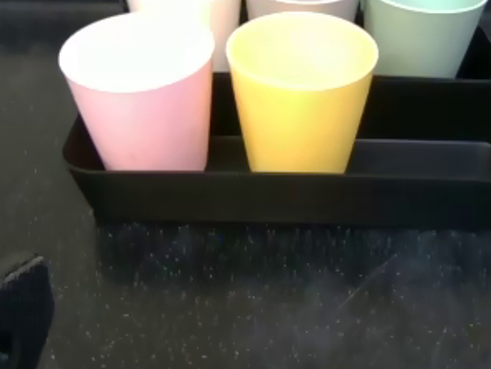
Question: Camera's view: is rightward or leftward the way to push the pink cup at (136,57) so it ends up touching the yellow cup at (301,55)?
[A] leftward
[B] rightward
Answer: B

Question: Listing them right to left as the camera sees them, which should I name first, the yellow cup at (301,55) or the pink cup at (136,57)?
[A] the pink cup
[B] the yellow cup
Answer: B

